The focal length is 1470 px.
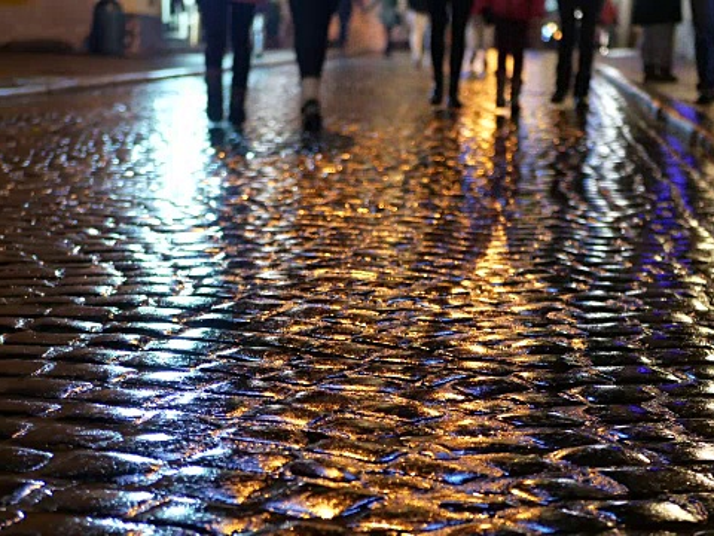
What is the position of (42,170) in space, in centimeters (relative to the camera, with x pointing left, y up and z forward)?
(198, 61, 923)

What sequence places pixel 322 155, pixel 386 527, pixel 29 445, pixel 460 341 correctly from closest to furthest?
pixel 386 527 → pixel 29 445 → pixel 460 341 → pixel 322 155

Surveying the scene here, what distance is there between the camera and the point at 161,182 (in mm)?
8710

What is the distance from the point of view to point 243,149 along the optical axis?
35.3ft

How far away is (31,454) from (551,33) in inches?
2121

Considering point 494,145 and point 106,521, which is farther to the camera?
point 494,145

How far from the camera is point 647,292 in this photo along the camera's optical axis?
17.5ft

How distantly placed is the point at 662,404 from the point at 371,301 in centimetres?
155

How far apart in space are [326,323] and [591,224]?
8.99ft

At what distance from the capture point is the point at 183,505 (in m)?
2.86

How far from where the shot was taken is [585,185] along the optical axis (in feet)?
28.8

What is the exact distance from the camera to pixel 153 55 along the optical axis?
2897 centimetres

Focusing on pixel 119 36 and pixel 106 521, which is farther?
pixel 119 36

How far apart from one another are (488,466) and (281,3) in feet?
143

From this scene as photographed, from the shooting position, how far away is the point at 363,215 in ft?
24.0

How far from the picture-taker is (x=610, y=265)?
593cm

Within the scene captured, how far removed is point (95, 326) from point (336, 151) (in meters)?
6.21

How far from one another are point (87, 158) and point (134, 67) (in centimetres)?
1334

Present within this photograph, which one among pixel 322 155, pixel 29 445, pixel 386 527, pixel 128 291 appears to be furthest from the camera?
pixel 322 155

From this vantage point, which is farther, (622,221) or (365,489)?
(622,221)

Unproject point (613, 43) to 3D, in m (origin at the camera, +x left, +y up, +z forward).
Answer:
(-8.43, 7.35, 48.03)

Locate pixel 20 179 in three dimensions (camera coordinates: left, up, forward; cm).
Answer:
(200, 53, 872)

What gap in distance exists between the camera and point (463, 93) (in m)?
18.7
